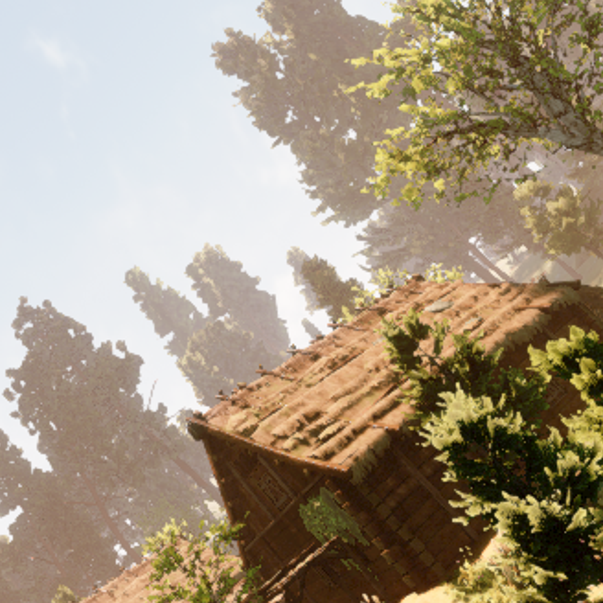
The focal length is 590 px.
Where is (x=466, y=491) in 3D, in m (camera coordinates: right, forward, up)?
(4.35, 16.12, -5.25)

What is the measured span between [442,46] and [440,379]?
12.4 meters

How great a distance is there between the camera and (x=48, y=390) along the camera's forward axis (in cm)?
7383

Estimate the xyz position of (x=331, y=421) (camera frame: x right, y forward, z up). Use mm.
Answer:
(820, 17112, -3608)

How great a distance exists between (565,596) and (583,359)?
2758mm

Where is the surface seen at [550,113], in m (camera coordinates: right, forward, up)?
(9.06, 25.94, 6.66)

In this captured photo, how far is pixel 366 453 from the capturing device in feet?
50.2

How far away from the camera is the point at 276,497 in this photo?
1843cm

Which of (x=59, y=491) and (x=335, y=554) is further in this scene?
(x=59, y=491)

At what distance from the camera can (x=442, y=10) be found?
24.9 metres

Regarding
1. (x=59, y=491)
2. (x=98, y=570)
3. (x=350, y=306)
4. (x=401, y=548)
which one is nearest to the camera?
(x=401, y=548)

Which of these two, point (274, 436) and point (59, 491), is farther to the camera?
point (59, 491)

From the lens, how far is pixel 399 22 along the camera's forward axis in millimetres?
89460

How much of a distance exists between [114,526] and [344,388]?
6082 centimetres

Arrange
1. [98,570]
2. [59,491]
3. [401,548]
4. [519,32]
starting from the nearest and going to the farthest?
[401,548] → [519,32] → [98,570] → [59,491]

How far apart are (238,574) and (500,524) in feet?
103

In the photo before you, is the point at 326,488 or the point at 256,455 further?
the point at 256,455

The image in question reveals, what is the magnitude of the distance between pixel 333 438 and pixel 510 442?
1007 centimetres

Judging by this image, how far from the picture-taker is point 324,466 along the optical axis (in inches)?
585

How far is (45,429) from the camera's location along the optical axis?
67675 mm

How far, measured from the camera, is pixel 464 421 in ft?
20.5

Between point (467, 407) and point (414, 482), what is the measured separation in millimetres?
10416

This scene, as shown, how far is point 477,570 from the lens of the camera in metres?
13.4
